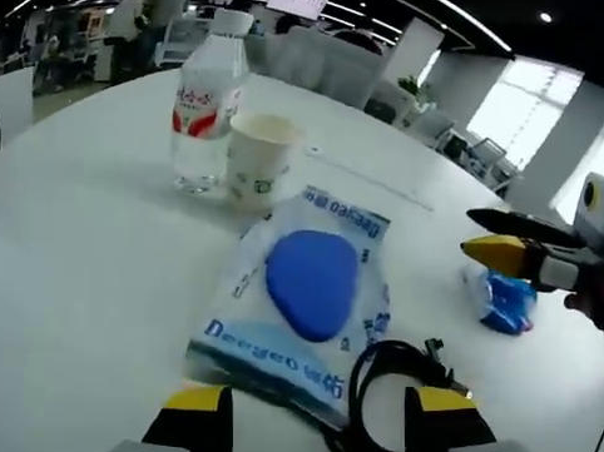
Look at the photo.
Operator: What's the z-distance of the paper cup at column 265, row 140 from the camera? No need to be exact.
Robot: roughly 19 centimeters
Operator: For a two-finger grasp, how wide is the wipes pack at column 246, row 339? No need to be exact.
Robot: roughly 13 centimeters
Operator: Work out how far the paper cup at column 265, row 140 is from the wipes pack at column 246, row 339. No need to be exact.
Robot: roughly 15 centimeters
